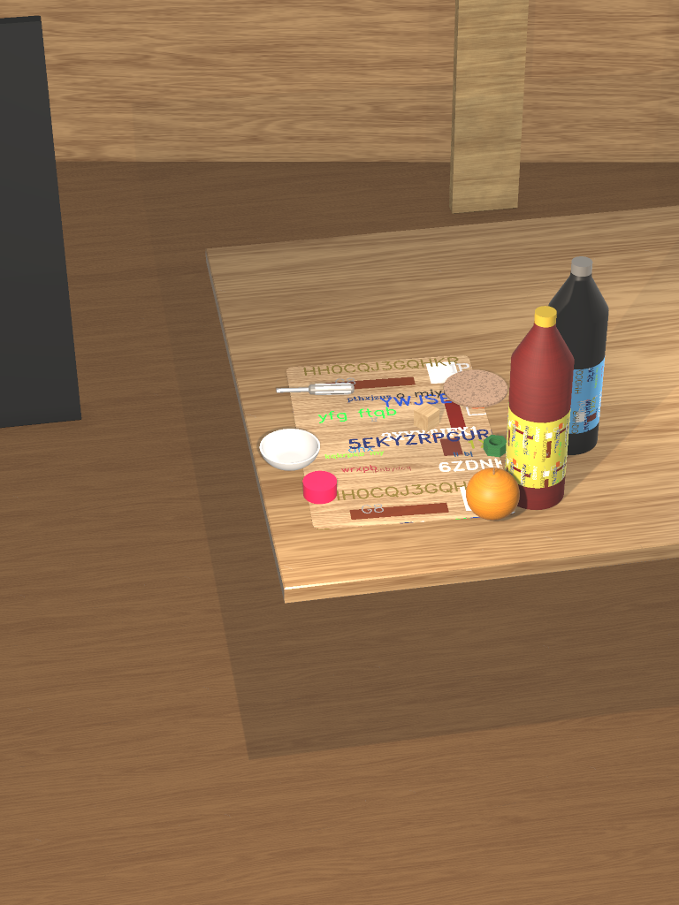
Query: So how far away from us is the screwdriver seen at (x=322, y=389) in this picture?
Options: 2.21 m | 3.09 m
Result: 3.09 m
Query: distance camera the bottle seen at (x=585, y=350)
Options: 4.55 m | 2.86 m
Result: 2.86 m
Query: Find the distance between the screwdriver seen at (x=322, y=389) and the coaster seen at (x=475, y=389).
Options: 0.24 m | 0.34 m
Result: 0.24 m
